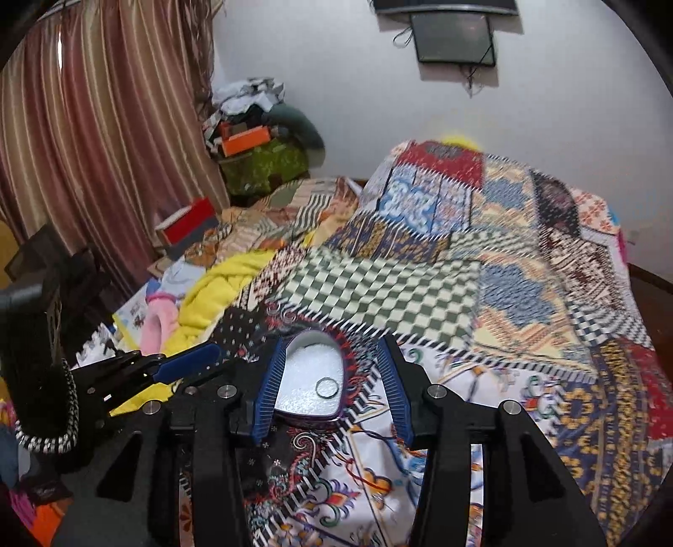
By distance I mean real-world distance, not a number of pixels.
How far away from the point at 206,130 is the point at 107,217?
90.2cm

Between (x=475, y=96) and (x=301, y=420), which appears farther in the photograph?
(x=475, y=96)

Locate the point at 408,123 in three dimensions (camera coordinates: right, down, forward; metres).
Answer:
(0.446, -0.854, 1.208)

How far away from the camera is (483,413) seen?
0.066m

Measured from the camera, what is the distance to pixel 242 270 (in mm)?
477

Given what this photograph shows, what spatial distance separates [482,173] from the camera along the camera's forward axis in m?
0.562

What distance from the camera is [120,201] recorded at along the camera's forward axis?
1.149 metres

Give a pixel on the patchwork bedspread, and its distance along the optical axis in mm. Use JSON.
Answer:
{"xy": [505, 295], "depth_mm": 270}

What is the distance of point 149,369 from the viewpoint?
0.145 m

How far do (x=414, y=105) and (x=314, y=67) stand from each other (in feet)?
2.129

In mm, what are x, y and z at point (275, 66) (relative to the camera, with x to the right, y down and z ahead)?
(-351, -1411, 1279)

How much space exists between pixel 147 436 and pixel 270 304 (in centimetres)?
28.9

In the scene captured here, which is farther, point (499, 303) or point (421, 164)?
point (421, 164)

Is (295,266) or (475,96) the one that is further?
(475,96)

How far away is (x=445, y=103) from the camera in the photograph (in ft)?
3.331

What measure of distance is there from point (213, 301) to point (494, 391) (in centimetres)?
44.8

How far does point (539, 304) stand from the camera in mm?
257

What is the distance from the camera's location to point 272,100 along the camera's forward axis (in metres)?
1.288
